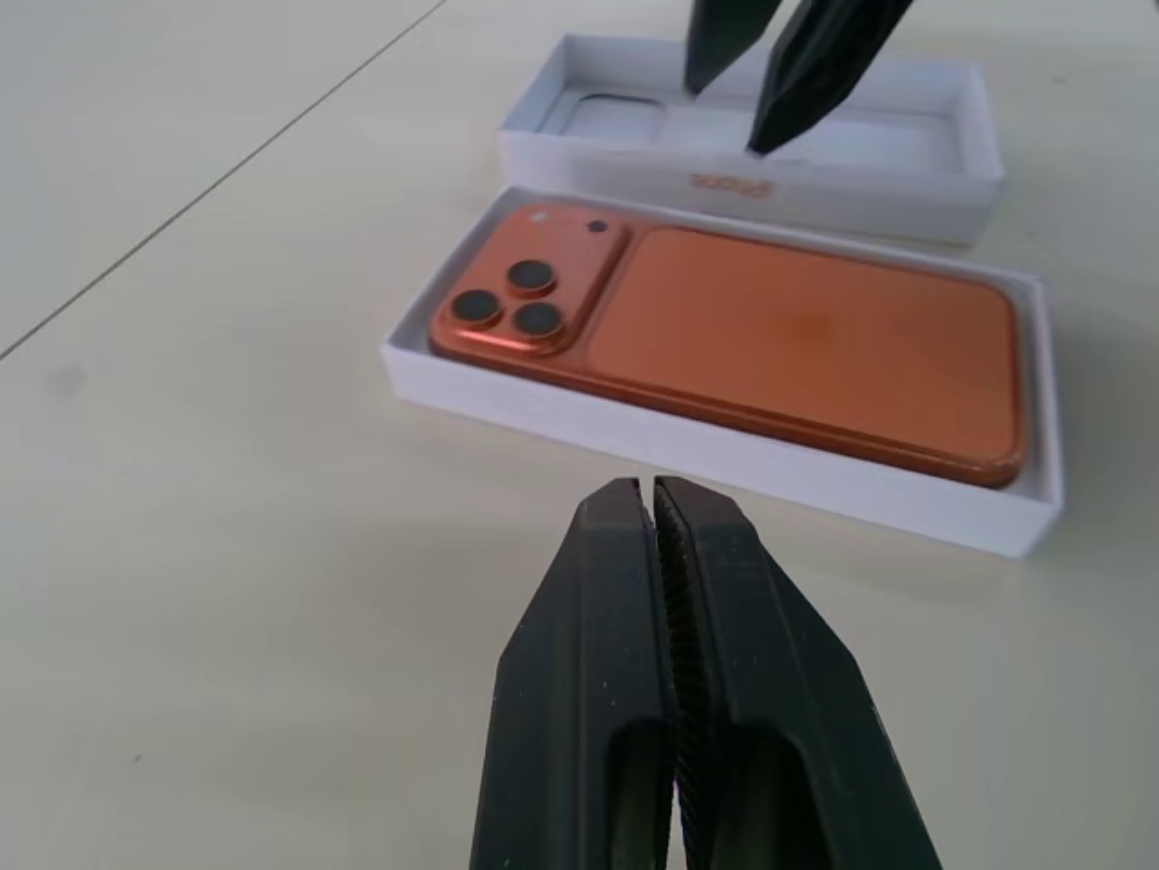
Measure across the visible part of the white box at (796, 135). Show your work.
Physical span ~ 18.8 cm
Opposite edges: (514, 105), (1000, 157)
Span in pixels = sqrt((1000 - 514)**2 + (157 - 105)**2) = 489 px
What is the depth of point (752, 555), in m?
0.073
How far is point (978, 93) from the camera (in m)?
0.283
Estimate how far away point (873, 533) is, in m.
0.183
